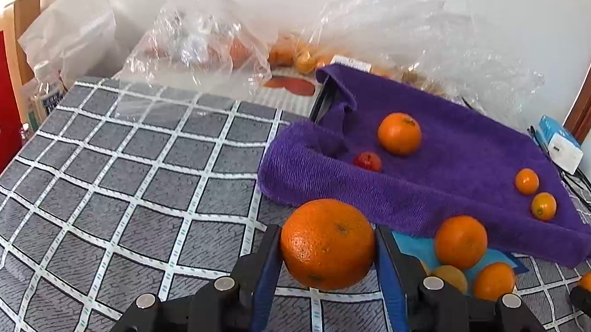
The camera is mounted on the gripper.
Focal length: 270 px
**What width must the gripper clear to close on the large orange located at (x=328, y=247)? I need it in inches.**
~1.5 inches

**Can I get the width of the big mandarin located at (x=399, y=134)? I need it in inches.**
~1.7 inches

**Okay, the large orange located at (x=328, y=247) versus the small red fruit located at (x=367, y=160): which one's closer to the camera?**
the large orange

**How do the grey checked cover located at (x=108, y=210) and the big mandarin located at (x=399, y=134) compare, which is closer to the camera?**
the grey checked cover

